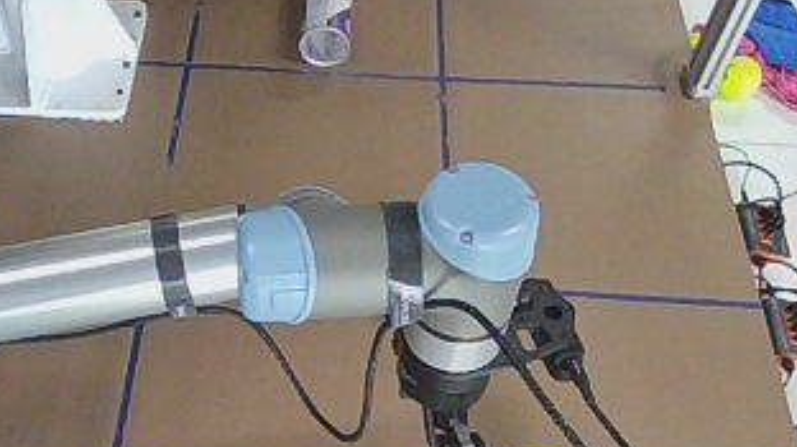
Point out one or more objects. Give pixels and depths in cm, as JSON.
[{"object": "yellow tennis ball on cloth", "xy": [742, 77], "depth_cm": 155.1}, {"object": "blue cloth", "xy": [780, 31], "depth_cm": 164.8}]
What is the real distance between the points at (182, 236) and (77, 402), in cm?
47.3
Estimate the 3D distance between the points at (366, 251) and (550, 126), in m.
0.91
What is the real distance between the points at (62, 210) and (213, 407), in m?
0.38
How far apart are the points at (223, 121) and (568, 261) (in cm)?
53.7
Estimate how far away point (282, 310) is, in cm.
61.3
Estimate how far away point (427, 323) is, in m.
0.66
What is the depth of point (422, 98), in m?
1.44
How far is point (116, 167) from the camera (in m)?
1.35
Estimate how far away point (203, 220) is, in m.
0.73
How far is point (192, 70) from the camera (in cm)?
147.9
